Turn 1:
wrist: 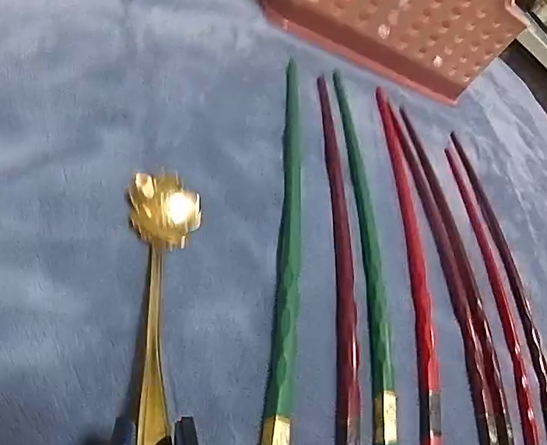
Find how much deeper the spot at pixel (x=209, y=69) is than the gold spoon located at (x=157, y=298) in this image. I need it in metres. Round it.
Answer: 0.08 m
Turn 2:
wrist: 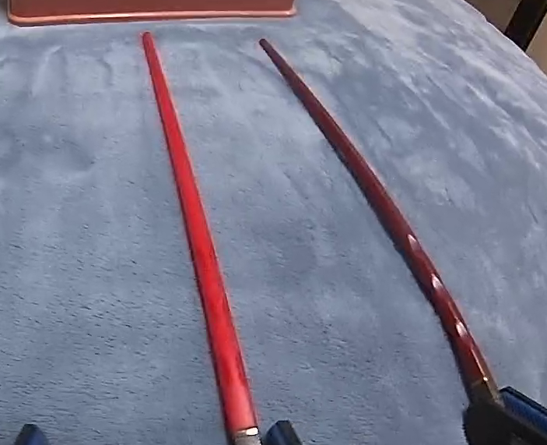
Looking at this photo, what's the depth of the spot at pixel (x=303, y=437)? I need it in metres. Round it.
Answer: 0.12 m
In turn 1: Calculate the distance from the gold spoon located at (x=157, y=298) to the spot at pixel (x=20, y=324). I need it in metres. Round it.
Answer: 0.05 m
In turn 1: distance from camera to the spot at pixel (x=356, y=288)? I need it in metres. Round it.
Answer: 0.21 m
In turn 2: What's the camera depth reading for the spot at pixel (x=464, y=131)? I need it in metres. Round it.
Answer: 0.26 m
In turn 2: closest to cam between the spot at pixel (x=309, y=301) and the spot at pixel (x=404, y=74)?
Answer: The spot at pixel (x=309, y=301)
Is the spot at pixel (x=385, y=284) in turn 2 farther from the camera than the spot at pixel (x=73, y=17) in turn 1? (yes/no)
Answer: No
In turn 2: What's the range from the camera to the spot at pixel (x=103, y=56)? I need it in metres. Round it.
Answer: 0.21 m
